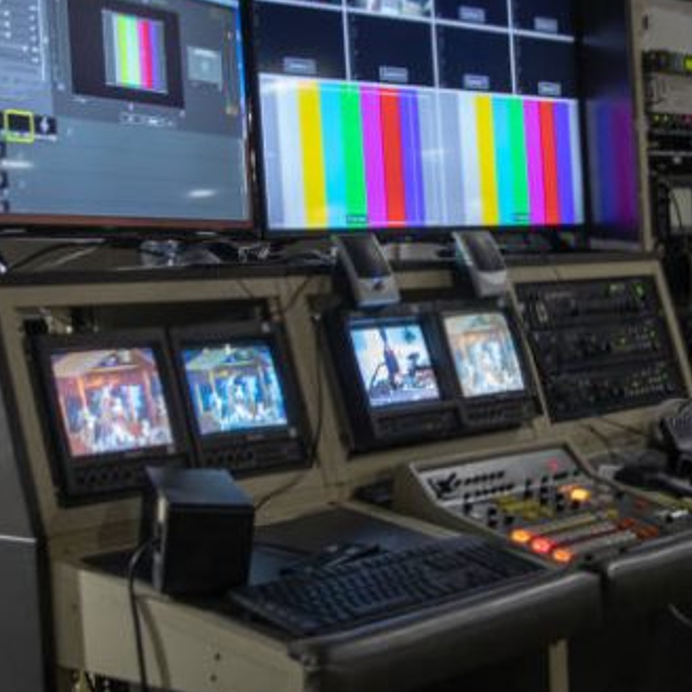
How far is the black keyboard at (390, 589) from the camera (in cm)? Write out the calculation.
Edges: (250, 618), (524, 551)
Physical size ≈ 32.1 cm
Size in the image = sqrt((524 - 250)^2 + (618 - 551)^2) = 282 px
Focal length ≈ 1430 px
Depth = focal length * physical size / size in the image = 1430 * 32.1 / 282 = 162.8 cm
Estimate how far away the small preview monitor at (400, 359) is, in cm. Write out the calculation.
Edges: (382, 321), (405, 407)
Physical size ≈ 13.7 cm
Size in the image = sqrt((405 - 382)^2 + (407 - 321)^2) = 89 px
Depth = focal length * physical size / size in the image = 1430 * 13.7 / 89 = 220.1 cm
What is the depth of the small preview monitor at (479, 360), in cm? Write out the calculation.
Edges: (471, 311), (495, 396)
Physical size ≈ 14.5 cm
Size in the image = sqrt((495 - 471)^2 + (396 - 311)^2) = 88 px
Depth = focal length * physical size / size in the image = 1430 * 14.5 / 88 = 235.6 cm
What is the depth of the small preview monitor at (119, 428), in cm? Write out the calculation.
Edges: (108, 335), (108, 497)
Physical size ≈ 20.6 cm
Size in the image = 497 - 335 = 162 px
Depth = focal length * physical size / size in the image = 1430 * 20.6 / 162 = 181.8 cm
